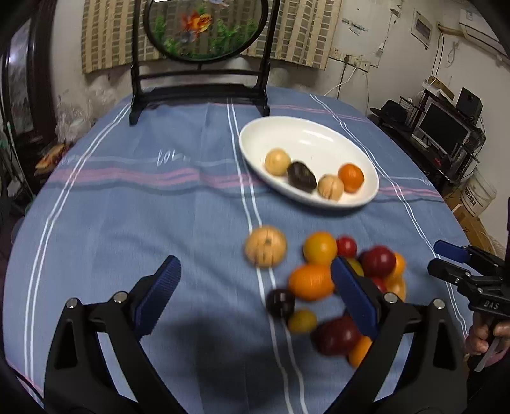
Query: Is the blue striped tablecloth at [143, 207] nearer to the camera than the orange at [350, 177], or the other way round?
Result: The blue striped tablecloth is closer to the camera.
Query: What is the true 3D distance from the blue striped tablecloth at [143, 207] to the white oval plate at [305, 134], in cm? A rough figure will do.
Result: Roughly 34 cm in a straight line.
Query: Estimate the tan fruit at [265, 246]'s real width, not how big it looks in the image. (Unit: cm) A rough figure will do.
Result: My estimate is 4 cm.
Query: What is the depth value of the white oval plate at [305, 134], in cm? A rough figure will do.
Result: It's roughly 39 cm from the lens.
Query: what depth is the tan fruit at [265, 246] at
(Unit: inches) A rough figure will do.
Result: About 7 in from the camera.
